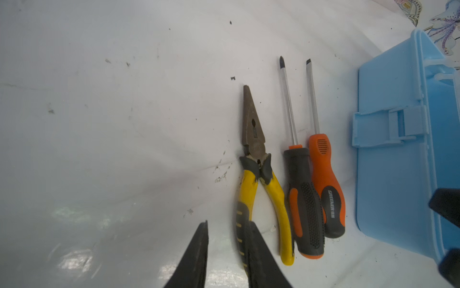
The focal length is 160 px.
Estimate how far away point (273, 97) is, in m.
0.19
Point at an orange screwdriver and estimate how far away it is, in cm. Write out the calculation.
Position in the image: (328, 188)
Edge pixels: (309, 151), (330, 146)
Span in pixels = sqrt((330 - 309)**2 + (151 - 146)**2) = 22 px
Actual span ~ 2.3 cm
Distance = focal length * actual span / span in pixels = 160 * 2.3 / 22 = 16.7 cm
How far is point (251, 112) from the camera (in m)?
0.16
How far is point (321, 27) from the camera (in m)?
0.25
